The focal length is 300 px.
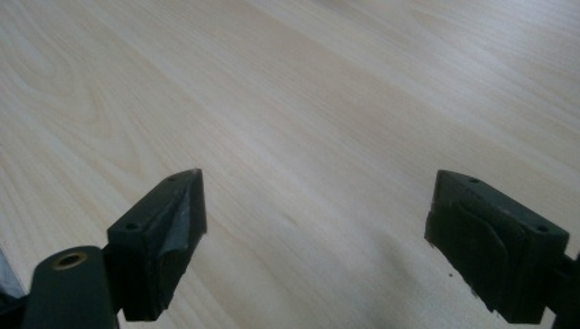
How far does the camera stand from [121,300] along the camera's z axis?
0.220 feet

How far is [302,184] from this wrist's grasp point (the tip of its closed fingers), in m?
0.027

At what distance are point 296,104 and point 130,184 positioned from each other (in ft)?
0.305

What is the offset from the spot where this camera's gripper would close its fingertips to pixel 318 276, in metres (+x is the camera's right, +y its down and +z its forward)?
(0.003, 0.037, 0.008)

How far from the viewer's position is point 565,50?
0.580 feet

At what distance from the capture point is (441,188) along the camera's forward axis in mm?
92

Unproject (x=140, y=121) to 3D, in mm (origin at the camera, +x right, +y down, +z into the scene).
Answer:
(-81, -24, 161)

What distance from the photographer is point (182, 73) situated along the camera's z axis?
17.7 cm

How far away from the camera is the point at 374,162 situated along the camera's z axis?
144 mm

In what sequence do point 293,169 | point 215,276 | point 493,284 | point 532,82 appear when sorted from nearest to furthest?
point 493,284 → point 215,276 → point 293,169 → point 532,82

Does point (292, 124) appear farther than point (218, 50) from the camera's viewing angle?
No

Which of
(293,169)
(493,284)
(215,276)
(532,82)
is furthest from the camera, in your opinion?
(532,82)

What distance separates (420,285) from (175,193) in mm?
99

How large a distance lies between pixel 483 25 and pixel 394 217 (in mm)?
150

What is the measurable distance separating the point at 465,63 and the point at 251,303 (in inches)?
6.88

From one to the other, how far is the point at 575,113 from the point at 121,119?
24.2 cm

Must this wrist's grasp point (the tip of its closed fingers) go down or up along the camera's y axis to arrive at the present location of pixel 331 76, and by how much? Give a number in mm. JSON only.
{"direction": "up", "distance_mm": 60}

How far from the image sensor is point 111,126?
0.160 meters

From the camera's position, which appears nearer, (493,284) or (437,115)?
(493,284)

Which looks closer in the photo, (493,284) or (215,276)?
(493,284)

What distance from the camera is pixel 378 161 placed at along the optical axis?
0.474 ft

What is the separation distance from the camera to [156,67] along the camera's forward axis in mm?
180

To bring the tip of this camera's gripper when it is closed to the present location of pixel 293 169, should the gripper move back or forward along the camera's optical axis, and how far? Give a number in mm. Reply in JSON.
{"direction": "forward", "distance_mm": 31}

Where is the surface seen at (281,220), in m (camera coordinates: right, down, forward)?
(-0.003, 0.024, 0.132)

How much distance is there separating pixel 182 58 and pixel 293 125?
0.282ft

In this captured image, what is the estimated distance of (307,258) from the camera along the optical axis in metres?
0.124

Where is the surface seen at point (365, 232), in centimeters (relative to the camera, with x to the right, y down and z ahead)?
(3.3, 2.9, 12.8)
